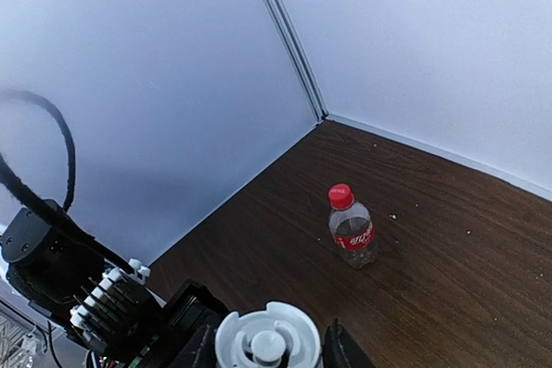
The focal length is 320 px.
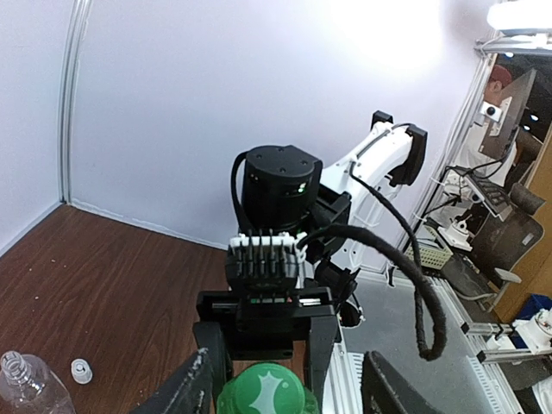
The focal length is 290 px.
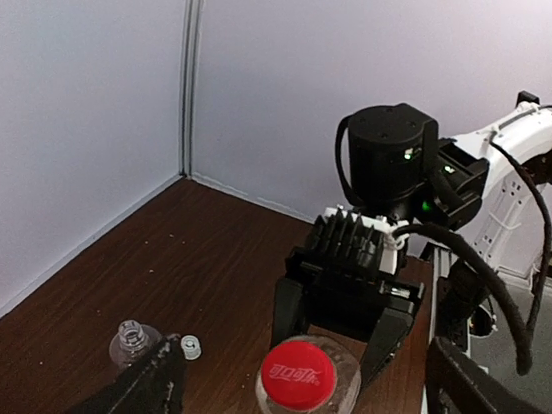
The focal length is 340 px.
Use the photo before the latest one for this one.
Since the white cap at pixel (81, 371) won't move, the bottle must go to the left in the image to meet it.
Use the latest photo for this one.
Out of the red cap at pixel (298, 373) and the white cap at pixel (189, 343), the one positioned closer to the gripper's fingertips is the red cap.
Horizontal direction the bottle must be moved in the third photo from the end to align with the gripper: left.
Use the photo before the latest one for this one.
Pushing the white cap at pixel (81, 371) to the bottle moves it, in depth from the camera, closer
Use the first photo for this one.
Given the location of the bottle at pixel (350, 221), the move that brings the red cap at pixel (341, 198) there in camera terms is 2 cm to the right, 3 cm down and 2 cm forward.
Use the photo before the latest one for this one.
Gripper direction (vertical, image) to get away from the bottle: up.
